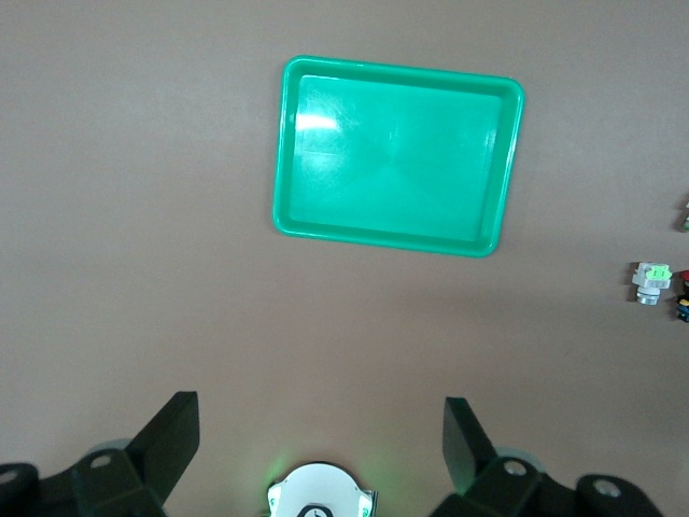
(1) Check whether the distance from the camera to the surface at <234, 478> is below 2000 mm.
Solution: yes
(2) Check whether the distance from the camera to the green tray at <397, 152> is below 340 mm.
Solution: no
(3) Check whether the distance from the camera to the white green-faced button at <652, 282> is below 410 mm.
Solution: no
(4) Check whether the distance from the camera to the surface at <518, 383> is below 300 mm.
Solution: no
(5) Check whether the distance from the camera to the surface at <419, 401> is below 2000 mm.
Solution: yes
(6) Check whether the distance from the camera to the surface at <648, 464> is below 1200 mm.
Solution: yes
